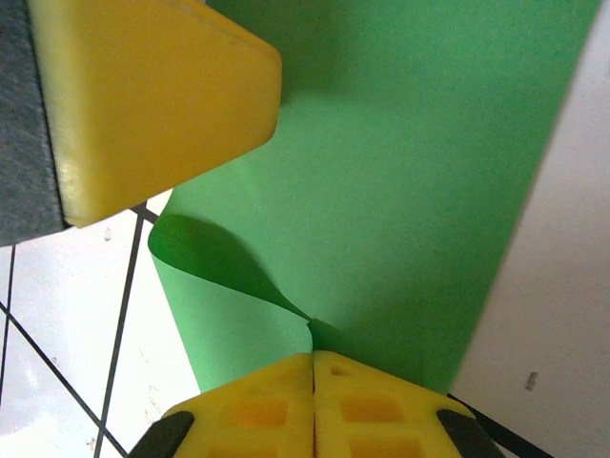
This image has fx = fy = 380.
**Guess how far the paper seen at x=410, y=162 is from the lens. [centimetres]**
8.1 centimetres

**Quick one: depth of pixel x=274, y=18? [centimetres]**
9.5 centimetres

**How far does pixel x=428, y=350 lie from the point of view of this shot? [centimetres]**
8.2 centimetres

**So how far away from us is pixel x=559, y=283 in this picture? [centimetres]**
6.8 centimetres

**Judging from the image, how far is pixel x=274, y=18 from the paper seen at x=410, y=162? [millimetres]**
52 millimetres

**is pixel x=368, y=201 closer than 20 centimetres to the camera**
Yes

